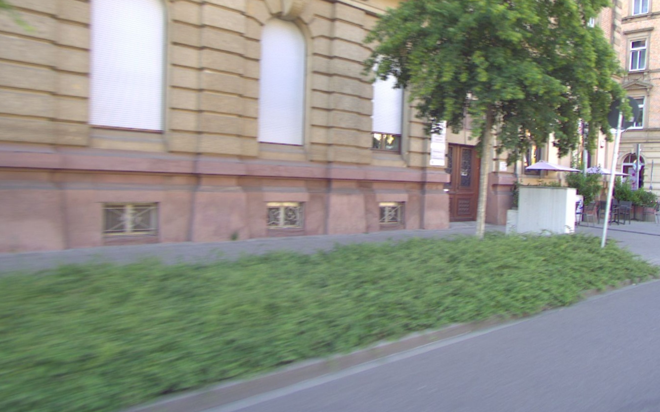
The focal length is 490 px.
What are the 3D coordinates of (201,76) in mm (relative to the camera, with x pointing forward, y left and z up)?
(9882, 2551, 2502)

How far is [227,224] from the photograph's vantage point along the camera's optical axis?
33.7 feet

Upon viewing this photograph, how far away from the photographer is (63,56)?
28.1 ft

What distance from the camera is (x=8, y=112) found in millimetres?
8078

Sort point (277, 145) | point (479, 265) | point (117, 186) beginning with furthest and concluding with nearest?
1. point (277, 145)
2. point (117, 186)
3. point (479, 265)

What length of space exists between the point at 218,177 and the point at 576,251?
271 inches

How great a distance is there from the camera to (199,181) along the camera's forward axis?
10074mm

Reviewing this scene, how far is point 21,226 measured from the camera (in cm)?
816

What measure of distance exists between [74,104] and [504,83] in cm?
725

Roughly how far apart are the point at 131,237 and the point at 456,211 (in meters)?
10.2

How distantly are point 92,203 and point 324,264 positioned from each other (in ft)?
15.2

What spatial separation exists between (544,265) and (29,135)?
27.4 ft

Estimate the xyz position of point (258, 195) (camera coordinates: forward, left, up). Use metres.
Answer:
(10.86, 1.55, 0.23)

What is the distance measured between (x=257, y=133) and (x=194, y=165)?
1854 mm

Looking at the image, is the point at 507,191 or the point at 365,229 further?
the point at 507,191

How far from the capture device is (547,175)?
1794cm

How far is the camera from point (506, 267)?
6740 millimetres

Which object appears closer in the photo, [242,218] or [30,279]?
[30,279]

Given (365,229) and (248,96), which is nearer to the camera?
(248,96)

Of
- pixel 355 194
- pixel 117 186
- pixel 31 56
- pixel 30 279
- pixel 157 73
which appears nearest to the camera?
pixel 30 279

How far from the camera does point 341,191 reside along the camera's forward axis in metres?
12.1

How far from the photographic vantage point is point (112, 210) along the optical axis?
931 centimetres

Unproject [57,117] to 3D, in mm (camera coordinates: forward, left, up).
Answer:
(8614, 4645, 1458)
